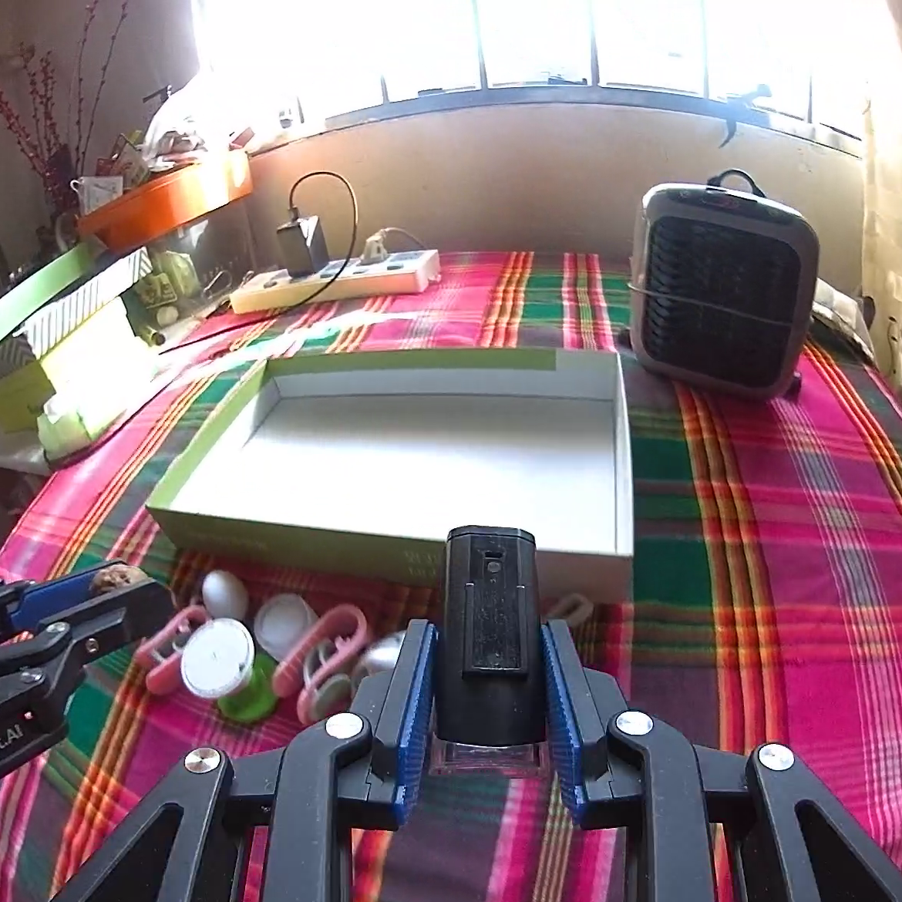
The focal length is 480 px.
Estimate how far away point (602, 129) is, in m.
0.421
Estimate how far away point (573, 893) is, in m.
0.117
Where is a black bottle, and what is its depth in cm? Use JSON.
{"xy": [490, 637], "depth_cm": 10.7}
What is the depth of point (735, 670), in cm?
16.4
